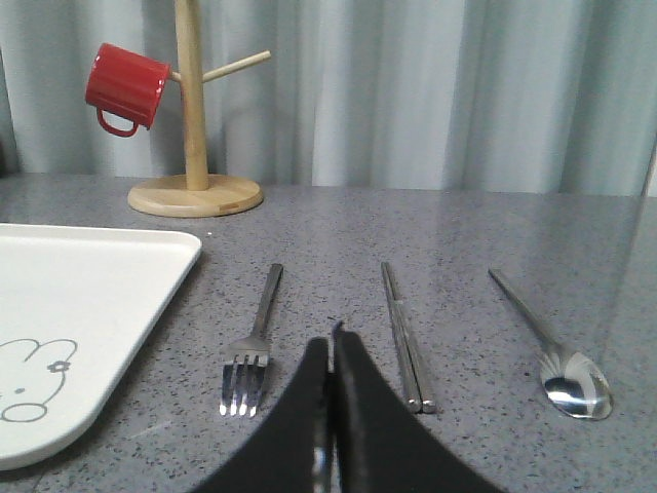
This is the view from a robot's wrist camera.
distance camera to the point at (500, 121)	64.3 cm
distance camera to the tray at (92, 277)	38.6 cm
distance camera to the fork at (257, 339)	31.1 cm
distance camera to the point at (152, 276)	39.2 cm
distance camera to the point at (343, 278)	40.5 cm
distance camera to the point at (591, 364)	29.9 cm
